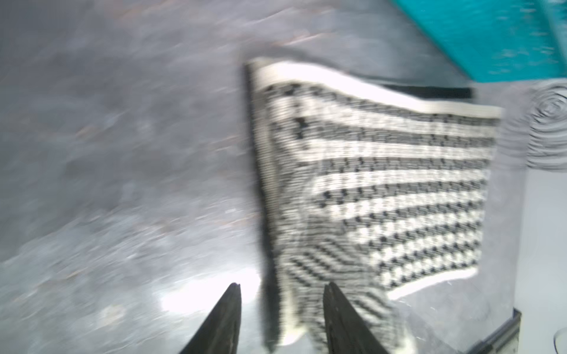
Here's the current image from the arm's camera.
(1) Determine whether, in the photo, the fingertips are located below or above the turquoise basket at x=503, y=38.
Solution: below
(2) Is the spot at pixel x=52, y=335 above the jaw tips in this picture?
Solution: no
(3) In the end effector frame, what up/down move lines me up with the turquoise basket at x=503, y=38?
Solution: up by 4.7 inches
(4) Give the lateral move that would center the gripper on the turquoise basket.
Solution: right by 9.8 inches
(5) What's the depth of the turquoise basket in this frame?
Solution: ~8.8 inches
